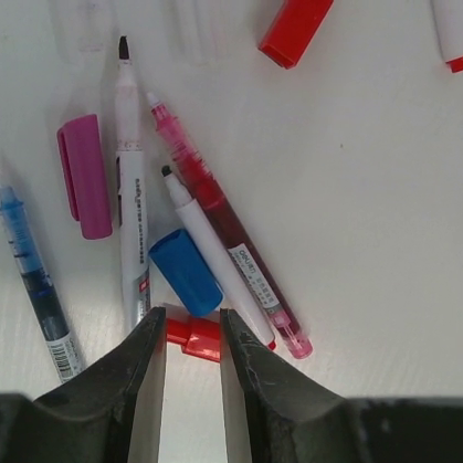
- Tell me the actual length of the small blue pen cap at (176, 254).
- about 33 mm
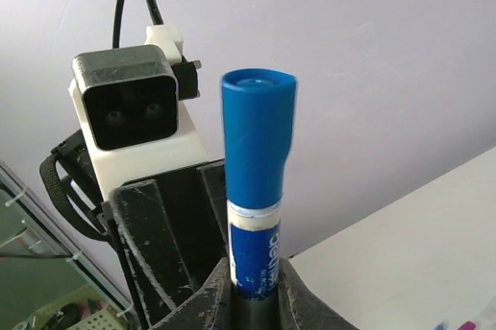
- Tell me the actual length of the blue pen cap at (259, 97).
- about 34 mm
